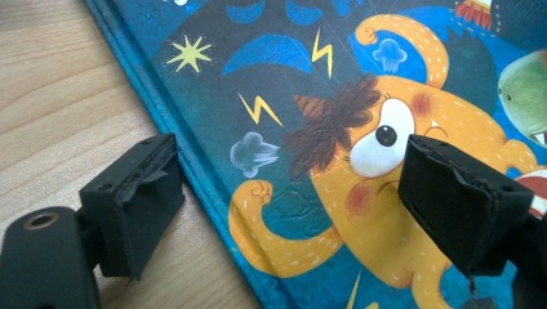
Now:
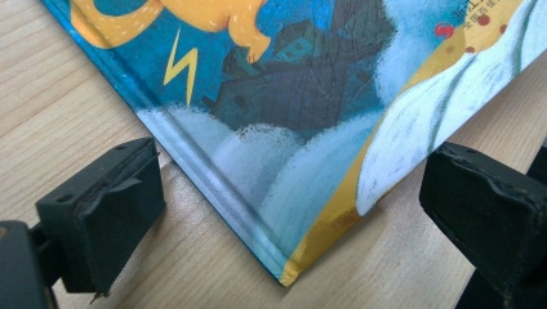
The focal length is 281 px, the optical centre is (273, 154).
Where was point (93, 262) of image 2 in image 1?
on the gripper
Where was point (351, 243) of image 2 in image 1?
out of view
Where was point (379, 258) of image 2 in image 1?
out of view
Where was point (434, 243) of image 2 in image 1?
out of view
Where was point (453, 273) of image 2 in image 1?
out of view
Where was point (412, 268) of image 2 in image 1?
out of view
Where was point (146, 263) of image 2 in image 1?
out of view
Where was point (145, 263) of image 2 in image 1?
out of view
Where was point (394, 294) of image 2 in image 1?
out of view
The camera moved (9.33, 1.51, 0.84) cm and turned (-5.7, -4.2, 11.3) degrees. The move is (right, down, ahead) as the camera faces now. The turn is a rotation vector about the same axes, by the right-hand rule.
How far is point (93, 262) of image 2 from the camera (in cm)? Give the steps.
Match in image 1: it moves with the camera, so can't triangulate
Depth ≈ 5.9 cm
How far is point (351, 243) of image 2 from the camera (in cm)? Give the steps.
Match in image 1: out of view, so can't triangulate
Depth ≈ 10.0 cm
